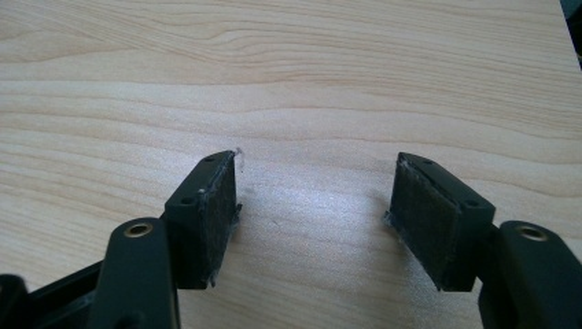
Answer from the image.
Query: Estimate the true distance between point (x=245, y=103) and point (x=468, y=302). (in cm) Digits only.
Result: 11.1
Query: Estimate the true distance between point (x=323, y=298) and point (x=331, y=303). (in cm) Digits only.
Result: 0.3
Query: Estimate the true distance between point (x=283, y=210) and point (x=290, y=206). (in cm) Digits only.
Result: 0.3
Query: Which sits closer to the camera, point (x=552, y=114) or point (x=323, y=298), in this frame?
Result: point (x=323, y=298)
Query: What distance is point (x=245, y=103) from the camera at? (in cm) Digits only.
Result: 13.3
